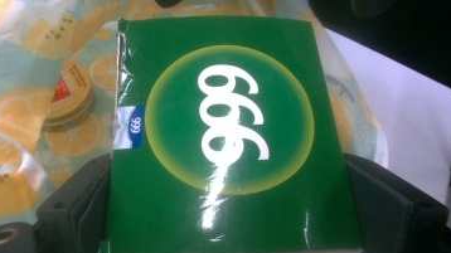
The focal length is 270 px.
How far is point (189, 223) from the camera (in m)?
0.069
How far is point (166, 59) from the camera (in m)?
0.086
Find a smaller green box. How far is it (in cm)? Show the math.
Position in the image: (231, 191)
Edge pixels: (115, 145), (335, 135)
Size in pixels = √((335 − 115)² + (145 − 135)²) = 220 px
Real size ≈ 6.5 cm
Depth = focal length × real size ÷ size in pixels = 270 × 6.5 ÷ 220 = 8.0 cm
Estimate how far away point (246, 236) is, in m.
0.070
